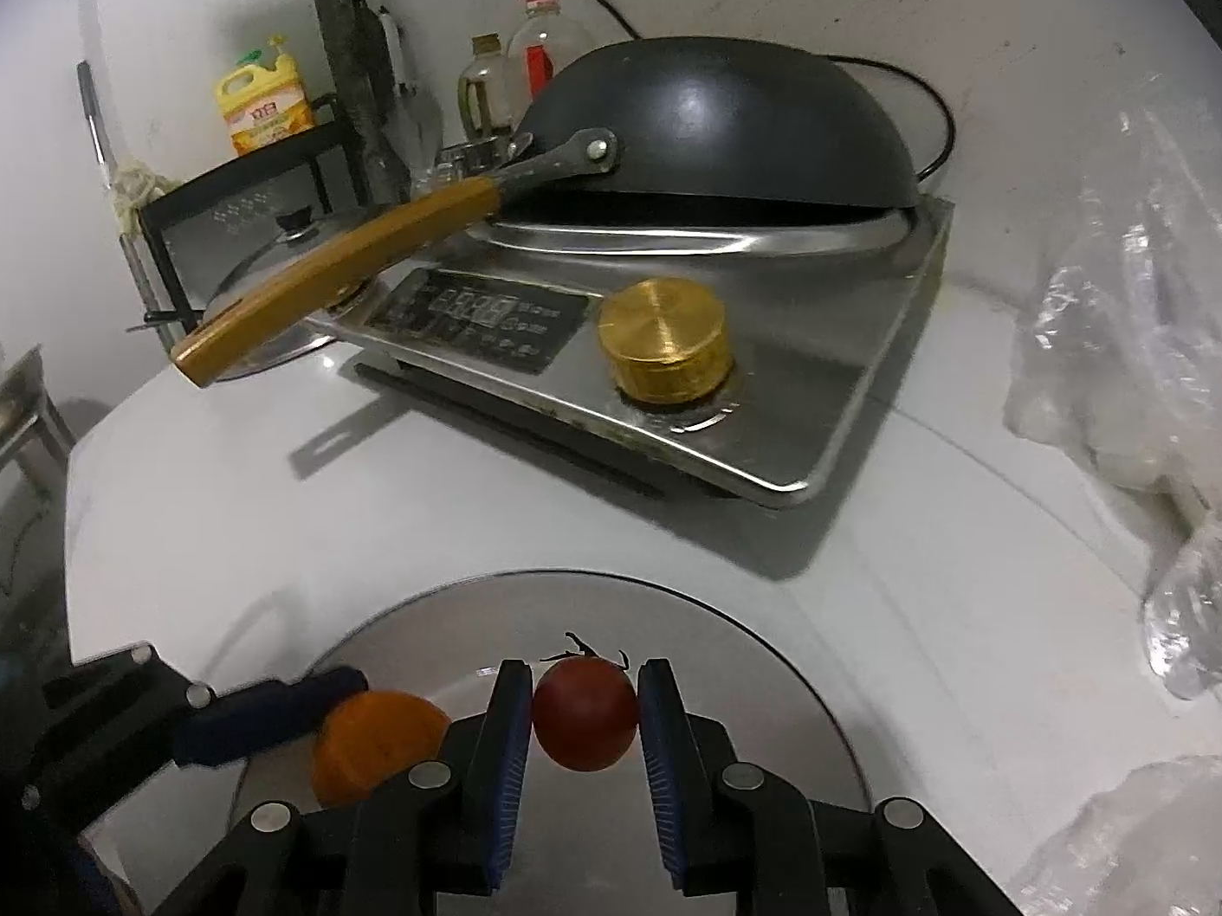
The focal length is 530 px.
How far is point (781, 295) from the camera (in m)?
0.180
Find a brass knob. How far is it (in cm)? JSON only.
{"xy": [665, 341], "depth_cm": 13.9}
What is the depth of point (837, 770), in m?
0.114
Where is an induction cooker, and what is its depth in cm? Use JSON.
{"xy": [765, 419], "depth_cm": 14.6}
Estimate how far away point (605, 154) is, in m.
0.225
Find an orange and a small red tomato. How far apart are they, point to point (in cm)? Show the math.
Orange: at (375, 739), depth ~ 11.8 cm
Small red tomato: at (587, 722), depth ~ 11.0 cm
Offset across the image ~ 5.3 cm
Depth offset = 11.8 - 11.0 = 0.8 cm
Distance = sqrt(offset across the image**2 + depth offset**2) = sqrt(5.3**2 + 0.8**2) = 5.4 cm
